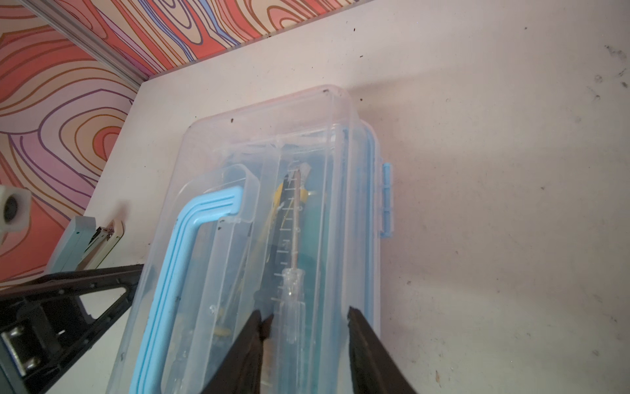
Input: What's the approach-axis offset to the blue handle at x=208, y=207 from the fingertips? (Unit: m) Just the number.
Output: 0.070
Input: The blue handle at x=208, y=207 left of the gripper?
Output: Yes.
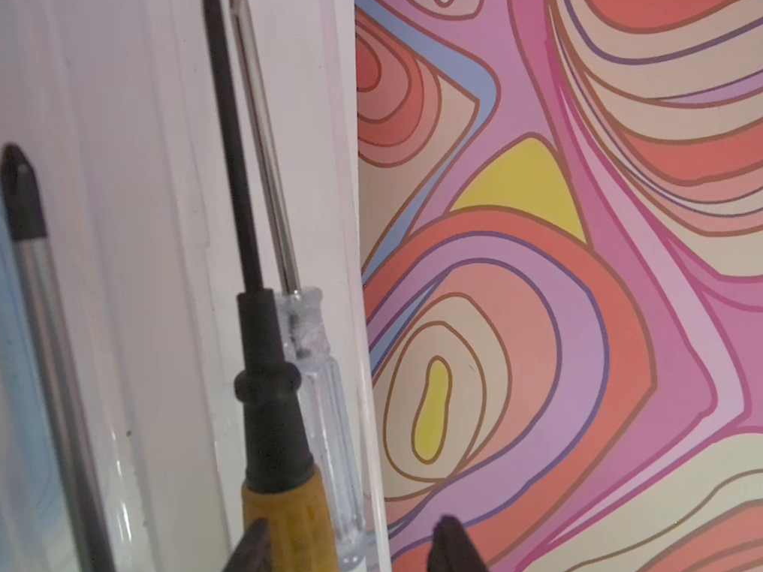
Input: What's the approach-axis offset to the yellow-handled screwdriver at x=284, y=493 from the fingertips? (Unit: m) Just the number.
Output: 0.019
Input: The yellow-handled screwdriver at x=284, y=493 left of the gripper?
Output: Yes.
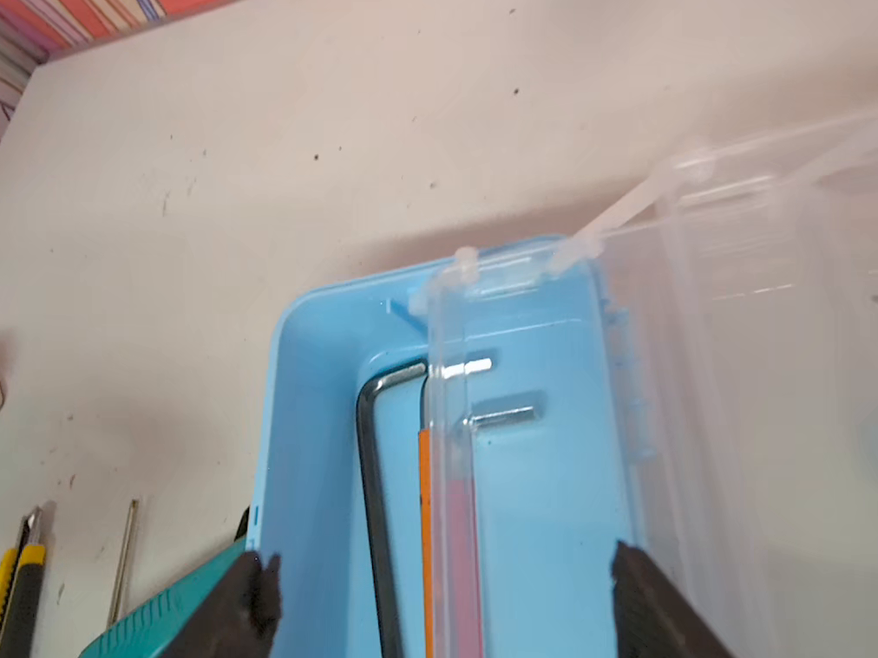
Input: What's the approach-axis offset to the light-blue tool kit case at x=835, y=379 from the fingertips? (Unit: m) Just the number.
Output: 0.126
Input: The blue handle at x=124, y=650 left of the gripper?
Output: Yes.
